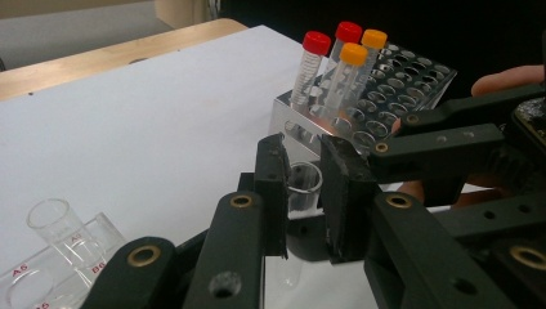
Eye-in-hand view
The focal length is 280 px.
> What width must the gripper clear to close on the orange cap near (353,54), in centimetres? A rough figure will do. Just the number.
2
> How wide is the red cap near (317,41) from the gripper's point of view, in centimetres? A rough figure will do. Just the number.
2
